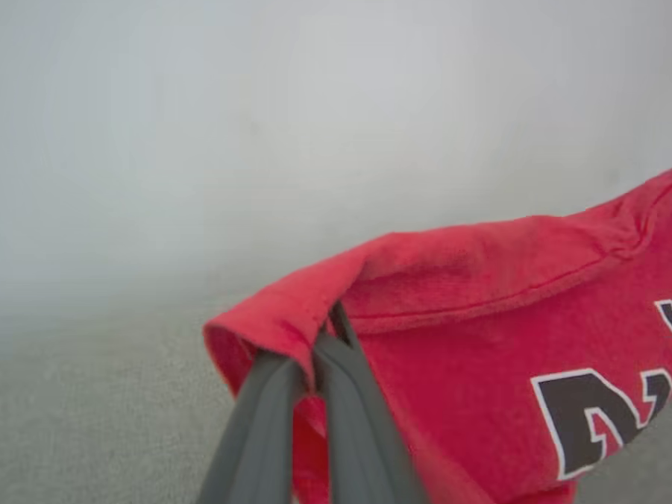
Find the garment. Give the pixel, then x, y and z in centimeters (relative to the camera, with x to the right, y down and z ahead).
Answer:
(492, 329), at (7.6, 3.8, 18.4)

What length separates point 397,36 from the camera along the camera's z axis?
47.5cm

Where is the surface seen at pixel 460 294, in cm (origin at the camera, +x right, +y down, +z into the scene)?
(5.6, 1.9, 16.9)

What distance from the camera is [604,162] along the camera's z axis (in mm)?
770

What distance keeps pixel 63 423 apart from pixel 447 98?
0.579m

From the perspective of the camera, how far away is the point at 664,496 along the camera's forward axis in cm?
18.7

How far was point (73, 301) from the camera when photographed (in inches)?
18.26

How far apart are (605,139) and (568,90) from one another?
0.168 m

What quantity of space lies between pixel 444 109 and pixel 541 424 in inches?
19.18

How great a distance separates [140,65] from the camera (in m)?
0.370

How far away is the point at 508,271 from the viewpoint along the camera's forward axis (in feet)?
0.594

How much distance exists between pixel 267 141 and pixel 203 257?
189 millimetres

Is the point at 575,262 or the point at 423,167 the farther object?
the point at 423,167

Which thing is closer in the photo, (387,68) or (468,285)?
(468,285)

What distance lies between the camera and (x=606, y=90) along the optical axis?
0.669m

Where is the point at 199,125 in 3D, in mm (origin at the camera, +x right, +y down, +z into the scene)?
(-164, -152, 424)

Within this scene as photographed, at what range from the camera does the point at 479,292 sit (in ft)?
0.572

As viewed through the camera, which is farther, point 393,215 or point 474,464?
point 393,215
